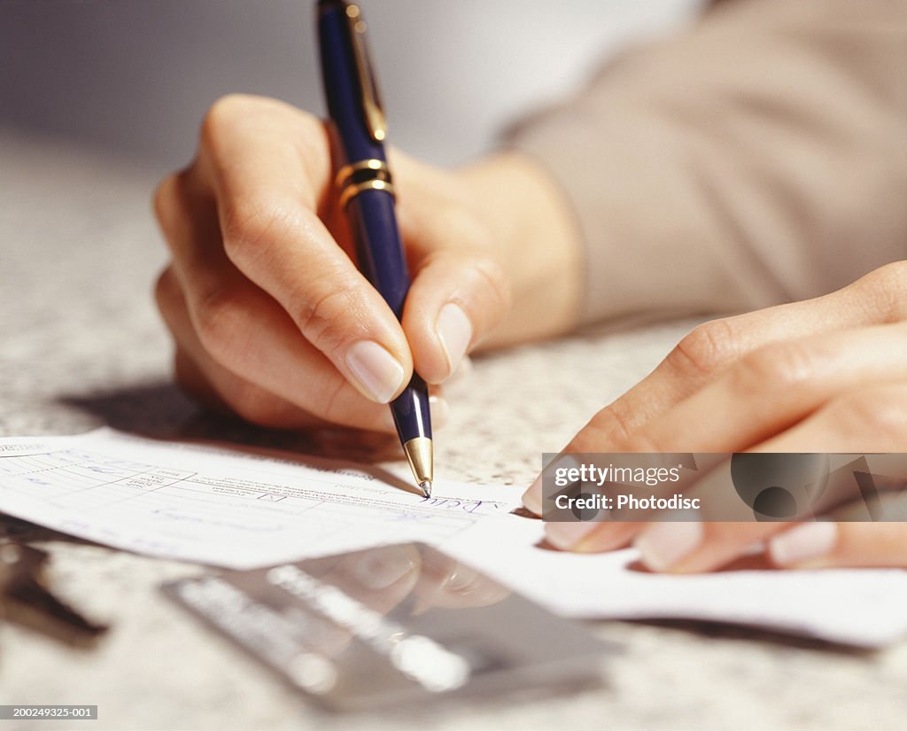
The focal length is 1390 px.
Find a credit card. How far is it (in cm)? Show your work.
Position in the image: (391, 626)
Opposite edges: (162, 587), (608, 652)
Size in pixels = √((608 − 162)² + (652 − 587)²) = 451 px
True size ≈ 8.8 cm
Depth = focal length × true size / size in pixels = 1390 × 8.8 / 451 = 27.1 cm
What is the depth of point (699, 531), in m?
0.297
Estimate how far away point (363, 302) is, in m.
0.354
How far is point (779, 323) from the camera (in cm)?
33.6
